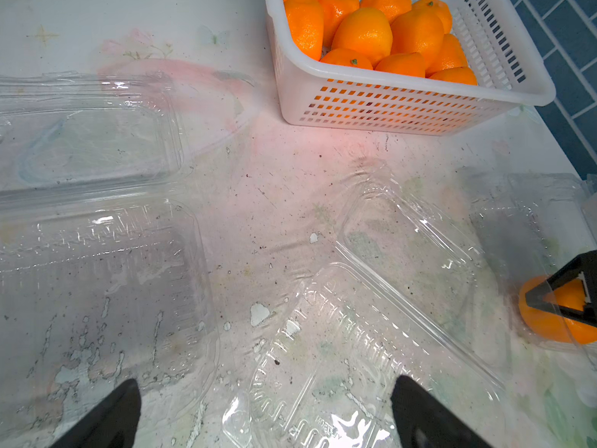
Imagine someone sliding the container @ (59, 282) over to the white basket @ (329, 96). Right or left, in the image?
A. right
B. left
A.
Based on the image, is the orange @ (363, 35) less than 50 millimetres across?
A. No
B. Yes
A.
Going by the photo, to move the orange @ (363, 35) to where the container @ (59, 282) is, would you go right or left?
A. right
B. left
B.
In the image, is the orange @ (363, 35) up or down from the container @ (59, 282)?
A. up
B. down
A.
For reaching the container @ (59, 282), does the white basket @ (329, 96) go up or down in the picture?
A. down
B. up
A.
